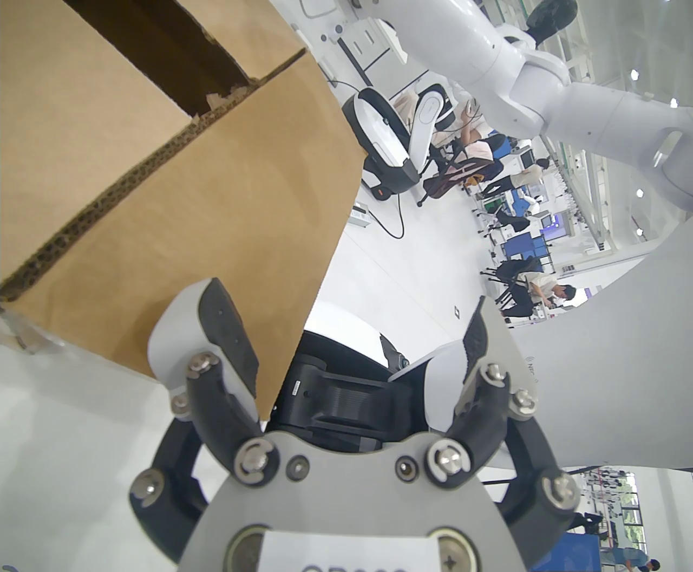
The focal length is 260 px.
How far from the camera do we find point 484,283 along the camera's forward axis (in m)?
3.860

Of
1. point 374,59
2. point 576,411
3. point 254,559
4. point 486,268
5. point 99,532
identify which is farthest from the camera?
point 486,268

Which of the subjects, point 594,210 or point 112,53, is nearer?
point 112,53

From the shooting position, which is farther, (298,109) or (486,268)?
(486,268)

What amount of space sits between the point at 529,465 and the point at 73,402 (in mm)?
278

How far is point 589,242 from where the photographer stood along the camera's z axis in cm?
449.3

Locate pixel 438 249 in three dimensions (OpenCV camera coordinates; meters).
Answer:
(0.924, -0.393, 2.784)

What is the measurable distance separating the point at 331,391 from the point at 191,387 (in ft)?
2.651

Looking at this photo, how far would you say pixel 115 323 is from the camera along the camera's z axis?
0.090 metres

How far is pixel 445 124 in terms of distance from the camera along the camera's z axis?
66.86 inches

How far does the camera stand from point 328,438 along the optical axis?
2.553 ft

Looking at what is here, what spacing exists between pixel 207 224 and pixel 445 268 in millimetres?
2849

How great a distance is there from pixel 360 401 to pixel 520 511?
2.737 ft

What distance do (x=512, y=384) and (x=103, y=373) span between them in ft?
0.900

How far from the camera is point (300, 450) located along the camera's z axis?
0.061m

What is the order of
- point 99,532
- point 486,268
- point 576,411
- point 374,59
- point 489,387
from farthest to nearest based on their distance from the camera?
1. point 486,268
2. point 374,59
3. point 576,411
4. point 99,532
5. point 489,387

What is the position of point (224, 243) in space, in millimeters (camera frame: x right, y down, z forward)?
(-66, -22, 131)

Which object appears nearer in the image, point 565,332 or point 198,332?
point 198,332

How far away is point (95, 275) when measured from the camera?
8.6 cm

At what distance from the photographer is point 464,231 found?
377.7 cm

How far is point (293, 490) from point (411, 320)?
192.5 cm

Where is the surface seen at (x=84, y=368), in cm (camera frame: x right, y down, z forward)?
(-20.5, 6.3, 18.4)

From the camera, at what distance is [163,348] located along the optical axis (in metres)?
0.085
